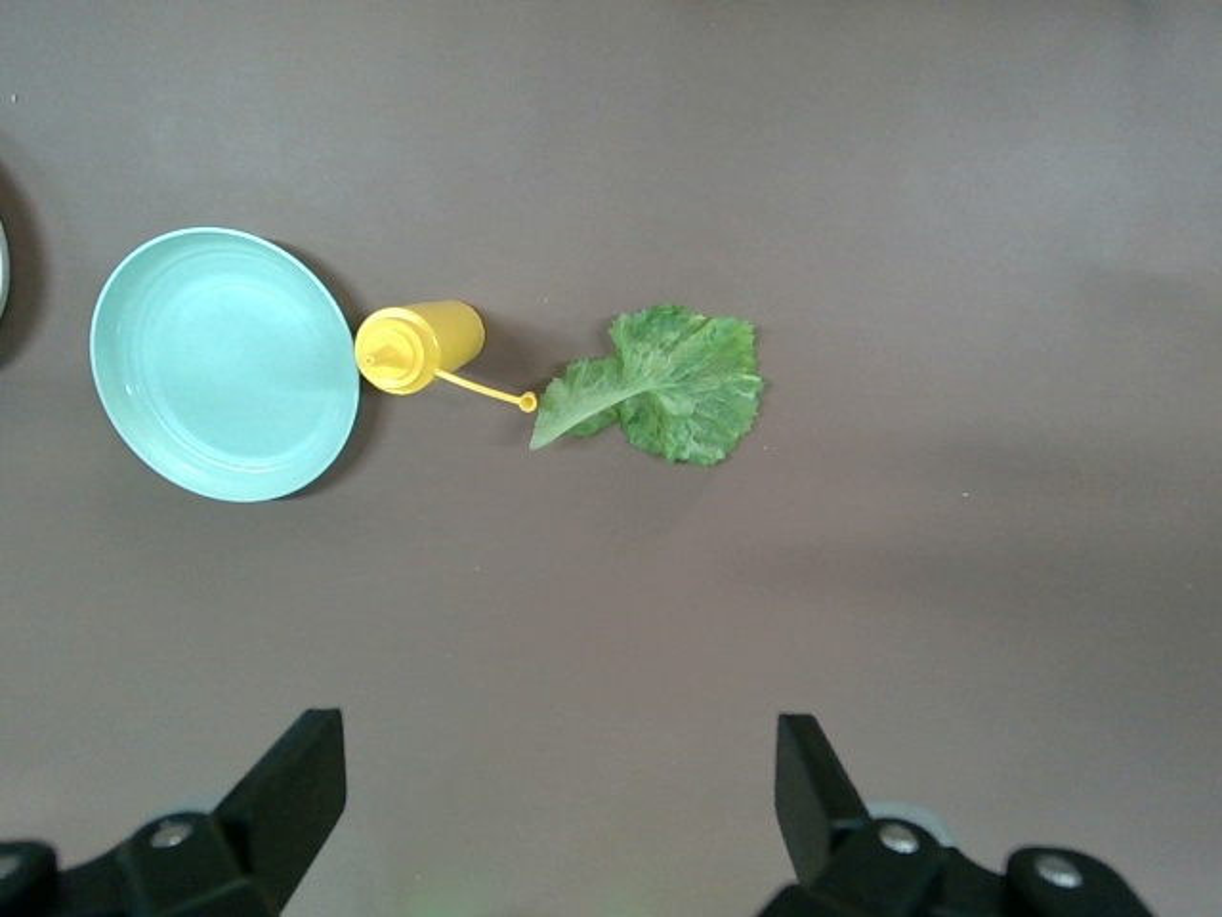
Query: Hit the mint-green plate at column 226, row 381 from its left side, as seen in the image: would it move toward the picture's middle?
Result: Yes.
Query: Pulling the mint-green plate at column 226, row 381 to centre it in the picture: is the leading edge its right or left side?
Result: Right.
